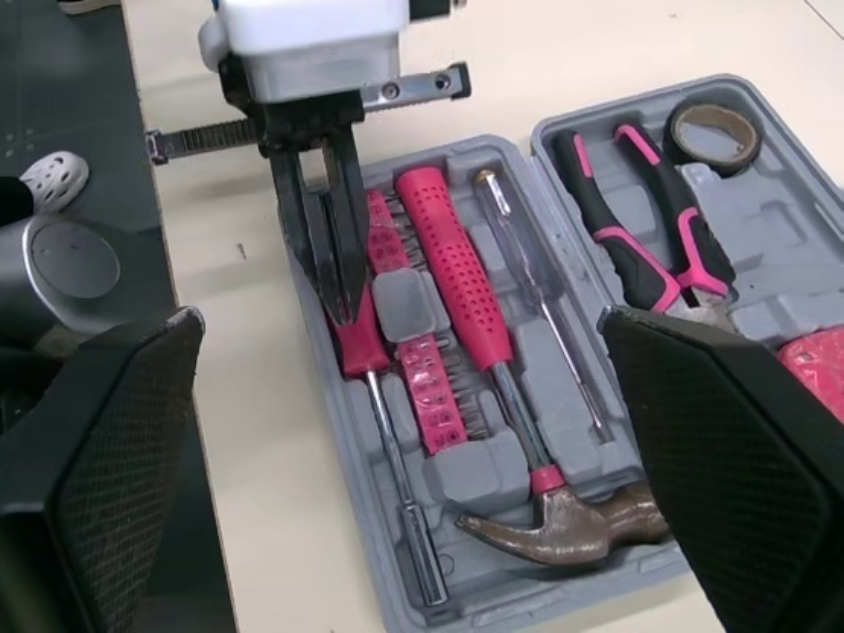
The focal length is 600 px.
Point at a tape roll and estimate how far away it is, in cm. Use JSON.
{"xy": [710, 134], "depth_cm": 29.2}
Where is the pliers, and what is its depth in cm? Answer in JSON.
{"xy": [694, 294], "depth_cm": 25.0}
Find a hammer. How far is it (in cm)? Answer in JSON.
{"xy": [578, 533], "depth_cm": 20.8}
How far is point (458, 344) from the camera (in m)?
0.26
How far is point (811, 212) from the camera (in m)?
0.27
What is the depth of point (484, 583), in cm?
21.4
